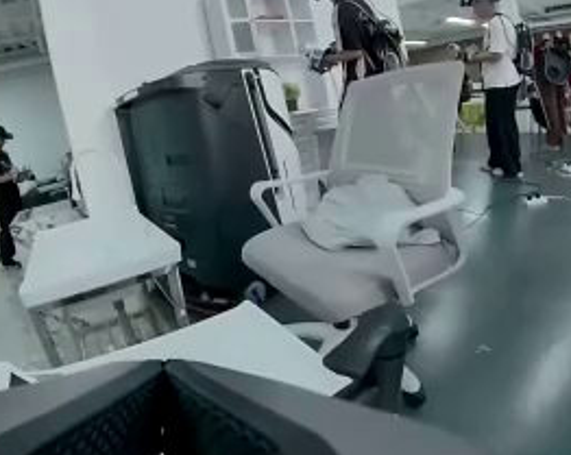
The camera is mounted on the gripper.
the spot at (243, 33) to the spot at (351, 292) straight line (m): 2.35
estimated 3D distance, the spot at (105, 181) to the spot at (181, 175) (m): 0.46
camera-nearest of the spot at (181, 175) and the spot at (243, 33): spot at (181, 175)
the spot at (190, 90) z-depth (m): 1.11
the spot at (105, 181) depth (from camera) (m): 1.37
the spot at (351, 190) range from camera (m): 1.01
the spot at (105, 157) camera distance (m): 1.35
